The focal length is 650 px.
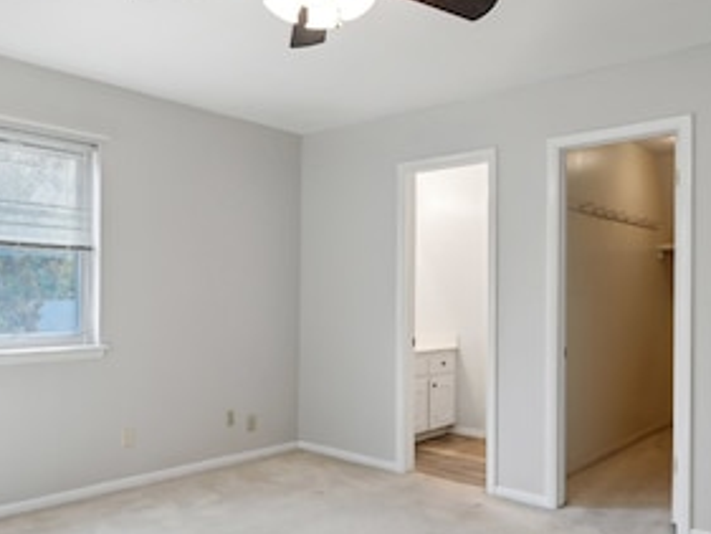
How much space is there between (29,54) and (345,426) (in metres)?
3.27

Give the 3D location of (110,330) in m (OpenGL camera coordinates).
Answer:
(-1.57, -0.41, -4.03)

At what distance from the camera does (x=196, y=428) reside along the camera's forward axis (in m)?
4.49

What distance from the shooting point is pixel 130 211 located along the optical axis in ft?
13.7

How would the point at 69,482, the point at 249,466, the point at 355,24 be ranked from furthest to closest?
the point at 249,466
the point at 69,482
the point at 355,24

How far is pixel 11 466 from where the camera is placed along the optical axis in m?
3.52

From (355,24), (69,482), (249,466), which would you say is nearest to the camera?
(355,24)

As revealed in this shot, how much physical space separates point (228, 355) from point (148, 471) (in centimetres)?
100

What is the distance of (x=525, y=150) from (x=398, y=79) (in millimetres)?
895

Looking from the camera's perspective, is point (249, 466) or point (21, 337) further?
point (249, 466)

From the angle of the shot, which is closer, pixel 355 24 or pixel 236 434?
pixel 355 24

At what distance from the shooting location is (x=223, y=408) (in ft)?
15.4

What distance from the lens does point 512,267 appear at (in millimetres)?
4135

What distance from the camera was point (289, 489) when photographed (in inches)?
162

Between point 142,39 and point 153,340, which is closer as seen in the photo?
point 142,39

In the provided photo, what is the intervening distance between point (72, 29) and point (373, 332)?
9.12ft

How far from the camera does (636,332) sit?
562 cm

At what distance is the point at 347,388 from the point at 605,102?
2635 millimetres

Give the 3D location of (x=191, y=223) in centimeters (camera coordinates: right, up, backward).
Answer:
(-117, 29, -452)

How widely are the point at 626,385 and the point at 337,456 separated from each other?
8.07 ft

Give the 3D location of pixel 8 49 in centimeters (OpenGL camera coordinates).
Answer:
(-189, 117, -349)

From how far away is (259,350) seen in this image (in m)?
4.97

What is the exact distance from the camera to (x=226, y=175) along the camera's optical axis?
4.77 m
